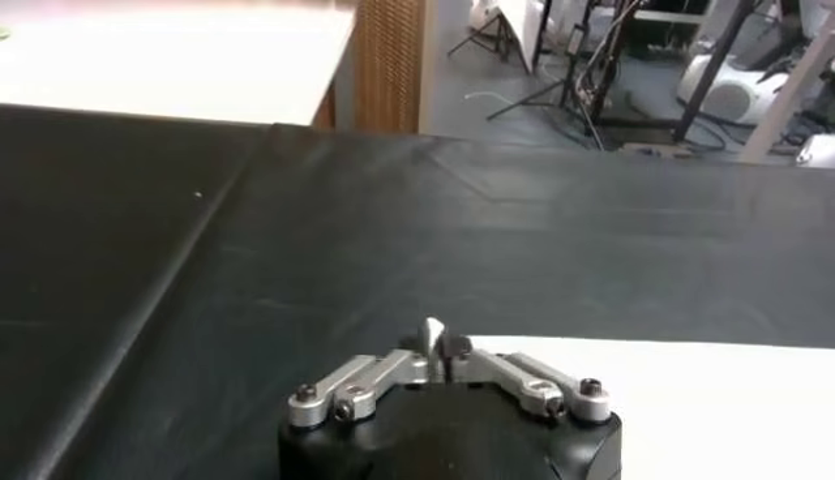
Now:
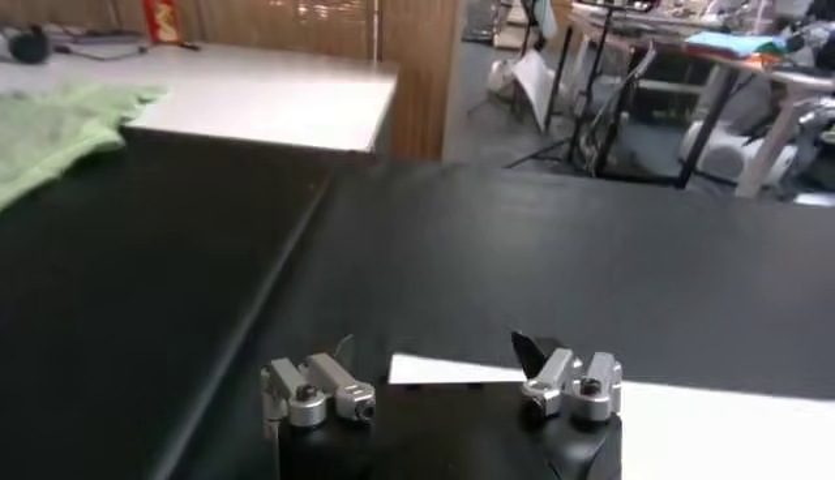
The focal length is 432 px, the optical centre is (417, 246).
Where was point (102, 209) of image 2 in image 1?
out of view
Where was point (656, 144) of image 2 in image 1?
[653, 82]
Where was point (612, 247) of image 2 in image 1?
[700, 279]
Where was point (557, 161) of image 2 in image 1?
[549, 106]
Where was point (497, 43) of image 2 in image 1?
out of view
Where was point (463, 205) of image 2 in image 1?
[453, 211]
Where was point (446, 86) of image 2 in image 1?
[421, 19]
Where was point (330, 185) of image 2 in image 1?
[235, 186]
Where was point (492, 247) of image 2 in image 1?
[506, 296]
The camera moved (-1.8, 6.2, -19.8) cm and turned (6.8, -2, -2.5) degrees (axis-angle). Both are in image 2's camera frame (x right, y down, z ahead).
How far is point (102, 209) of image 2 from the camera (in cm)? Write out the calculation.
Match in image 1: out of view, so can't triangulate
Estimated depth ≈ 45.0 cm
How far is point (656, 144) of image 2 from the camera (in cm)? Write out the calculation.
Match in image 1: (653, 82)
Lens distortion: small
Without the rotation = (653, 82) rotated by (-6.8, 2, 2.5) degrees = (670, 146)
Disparity in x = 670 - 656 = 14 px
Pixels from centre = 670 - 417 = 253 px
Depth = (focal length · move right - pixels from centre · move ahead) / disparity = (432 · (-1.8) - 253 · (-19.8)) / 14 = (-777.6 - (-5009.4)) / 14 = 4231.8 / 14 = 302.3 cm
